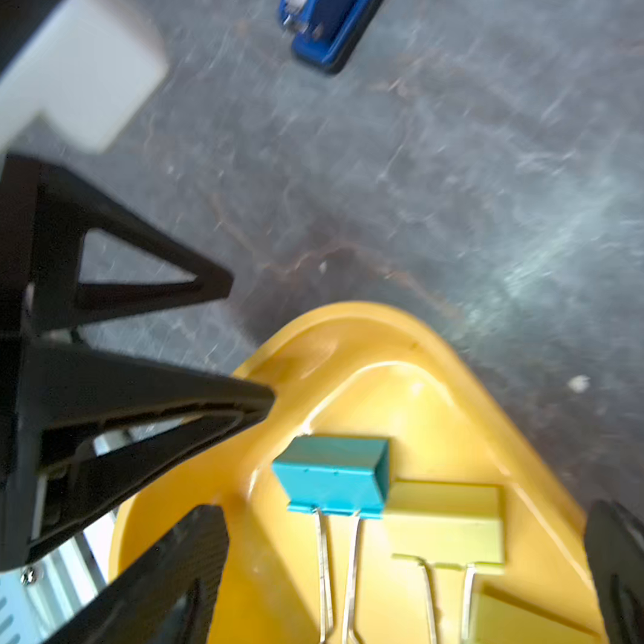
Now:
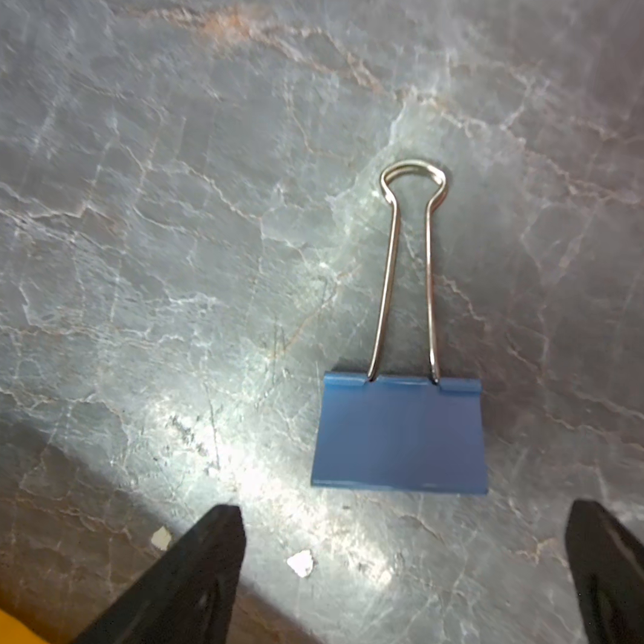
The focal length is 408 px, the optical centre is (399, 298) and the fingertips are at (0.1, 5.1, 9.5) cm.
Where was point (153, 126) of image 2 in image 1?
[627, 111]
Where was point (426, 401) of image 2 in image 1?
out of view
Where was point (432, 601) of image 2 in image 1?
out of view
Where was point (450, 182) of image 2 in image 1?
out of view
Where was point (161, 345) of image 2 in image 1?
[605, 248]
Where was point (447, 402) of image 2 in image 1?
out of view
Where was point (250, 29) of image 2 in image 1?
out of view
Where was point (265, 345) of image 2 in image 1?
out of view
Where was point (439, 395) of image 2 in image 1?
out of view
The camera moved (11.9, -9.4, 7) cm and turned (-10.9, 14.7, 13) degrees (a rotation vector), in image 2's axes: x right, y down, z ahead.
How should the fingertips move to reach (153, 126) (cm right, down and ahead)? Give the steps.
In image 1: (627, 111)
Lens distortion: small
Corrected for the turn = (627, 111) rotated by (10.9, -14.7, -13) degrees = (468, -7)
Parallax in x = 468 - 153 = 315 px
Pixels from centre = 468 - 399 = 69 px
Depth = (focal length × move right - pixels from centre × move ahead) / parallax = (408 × 11.9 - 69 × 7) / 315 = (4855.2 - 483) / 315 = 4372.2 / 315 = 13.9 cm
Right of the camera ≈ -8.4 cm
Down from the camera ≈ -5.5 cm
Offset = (right, down, depth) - fingertips = (-8.4, -5.5, 13.9) - (0.1, 5.1, 9.5) = (-8.5, -10.6, 4.4) cm
Between the fingers? no
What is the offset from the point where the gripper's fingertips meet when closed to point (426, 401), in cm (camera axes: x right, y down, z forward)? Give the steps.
In image 1: out of view, so can't triangulate
Depth ≈ 13.1 cm
Right of the camera ≈ 0.9 cm
Down from the camera ≈ 3.1 cm
Offset = (right, down, depth) - fingertips = (0.9, 3.1, 13.1) - (0.1, 5.1, 9.5) = (0.8, -2.0, 3.6) cm
Between the fingers? no
